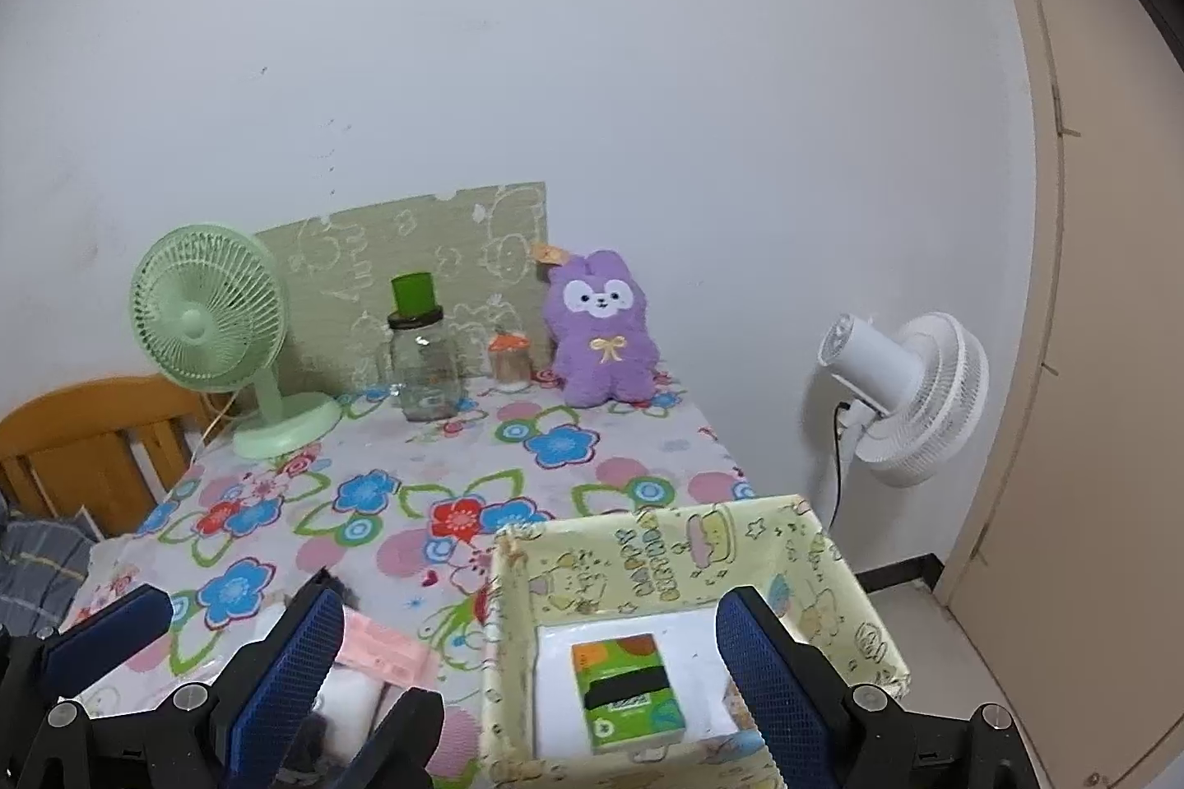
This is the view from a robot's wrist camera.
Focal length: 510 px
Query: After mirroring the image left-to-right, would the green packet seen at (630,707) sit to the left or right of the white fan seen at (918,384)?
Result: Right
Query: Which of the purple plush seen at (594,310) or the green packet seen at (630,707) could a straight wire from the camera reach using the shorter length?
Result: The green packet
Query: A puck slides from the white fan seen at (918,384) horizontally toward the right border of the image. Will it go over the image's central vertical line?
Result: No
